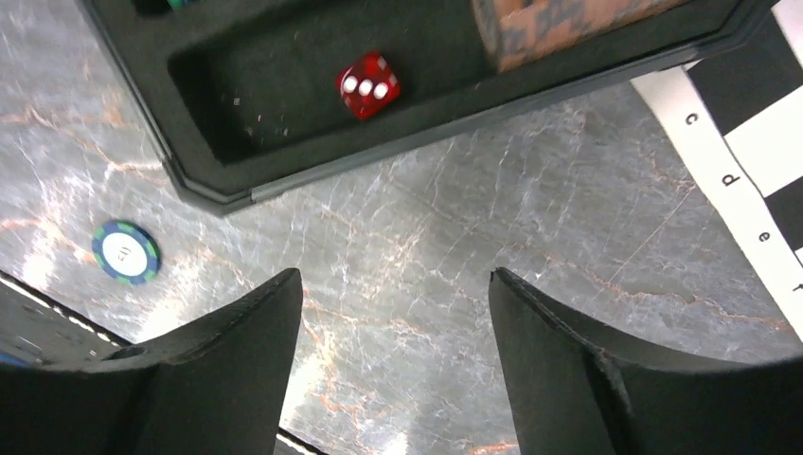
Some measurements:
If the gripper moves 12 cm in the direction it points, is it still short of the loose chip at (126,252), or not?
No
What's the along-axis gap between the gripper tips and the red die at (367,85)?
Approximately 4.5 cm
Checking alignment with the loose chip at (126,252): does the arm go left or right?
Left
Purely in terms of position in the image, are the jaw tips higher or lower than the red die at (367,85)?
Lower
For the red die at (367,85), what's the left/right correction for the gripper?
0.9 cm left
